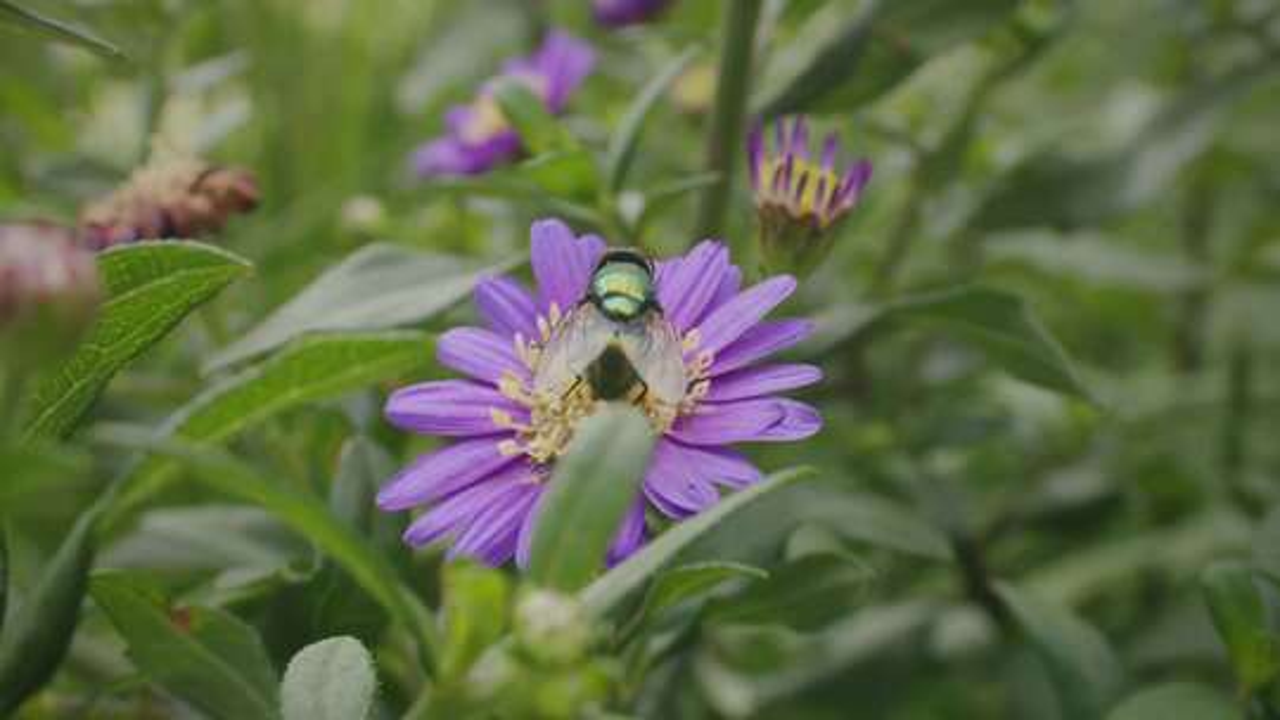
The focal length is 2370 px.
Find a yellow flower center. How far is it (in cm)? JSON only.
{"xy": [581, 399], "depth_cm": 15.3}
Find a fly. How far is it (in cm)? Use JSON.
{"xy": [615, 339], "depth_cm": 14.3}
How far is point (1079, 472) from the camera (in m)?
0.224
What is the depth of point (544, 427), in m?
0.151
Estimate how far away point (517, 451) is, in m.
0.150
